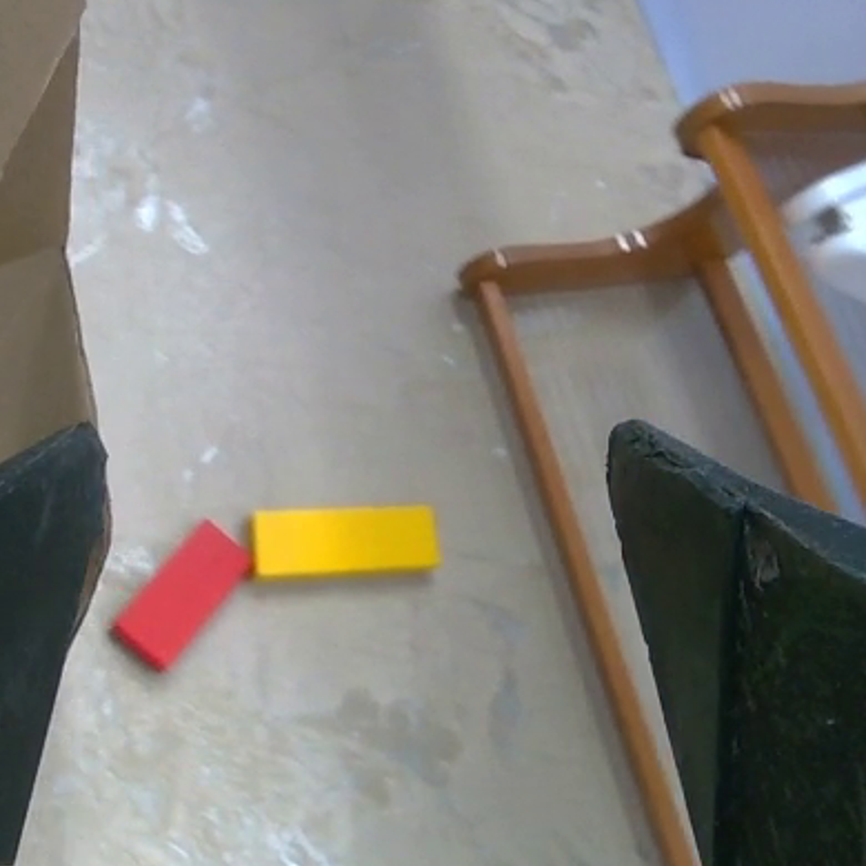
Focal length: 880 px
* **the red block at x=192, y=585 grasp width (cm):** 2.7
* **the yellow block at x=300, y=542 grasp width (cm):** 2.8
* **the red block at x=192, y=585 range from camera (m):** 0.360
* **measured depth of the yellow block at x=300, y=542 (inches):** 15.0
